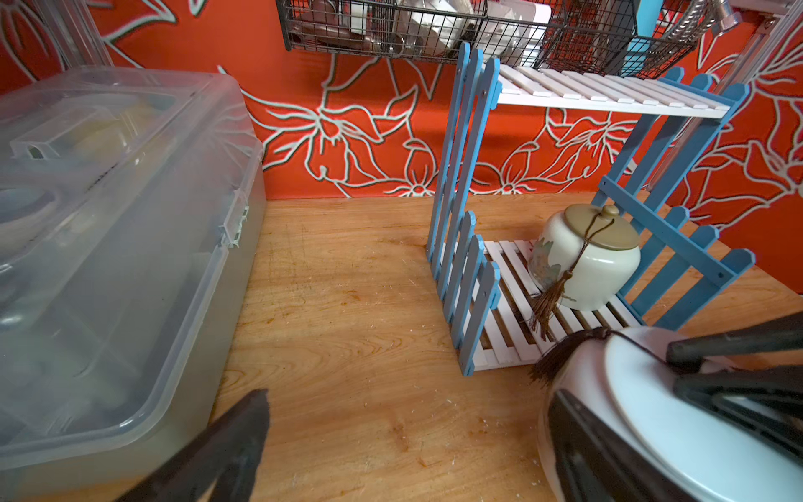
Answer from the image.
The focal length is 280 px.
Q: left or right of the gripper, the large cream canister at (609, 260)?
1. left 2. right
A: 2.
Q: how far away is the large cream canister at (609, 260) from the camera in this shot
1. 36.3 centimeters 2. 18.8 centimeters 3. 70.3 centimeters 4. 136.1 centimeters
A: 1.
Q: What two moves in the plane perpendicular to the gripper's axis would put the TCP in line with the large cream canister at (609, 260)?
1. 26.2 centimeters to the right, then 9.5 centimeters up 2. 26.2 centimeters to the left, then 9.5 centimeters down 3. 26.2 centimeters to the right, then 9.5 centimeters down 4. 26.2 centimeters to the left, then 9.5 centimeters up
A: 3.
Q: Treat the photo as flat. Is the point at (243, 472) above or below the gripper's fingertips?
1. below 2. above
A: 1.
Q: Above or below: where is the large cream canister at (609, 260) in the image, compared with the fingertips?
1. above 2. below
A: 1.
